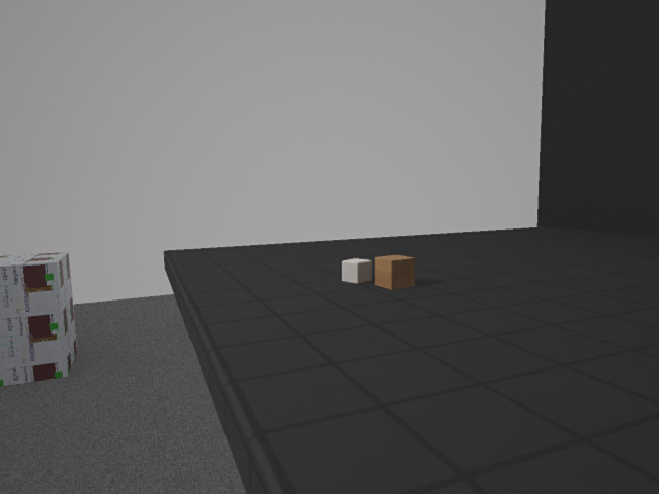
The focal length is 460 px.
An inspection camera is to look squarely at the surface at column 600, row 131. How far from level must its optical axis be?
0°
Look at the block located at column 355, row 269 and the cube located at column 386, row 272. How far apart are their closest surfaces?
0.5 inches
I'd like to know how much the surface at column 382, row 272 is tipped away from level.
90°
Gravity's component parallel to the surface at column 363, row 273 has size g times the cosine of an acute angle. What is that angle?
0°
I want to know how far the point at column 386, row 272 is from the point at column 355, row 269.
1.3 inches
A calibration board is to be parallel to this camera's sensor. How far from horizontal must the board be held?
83°
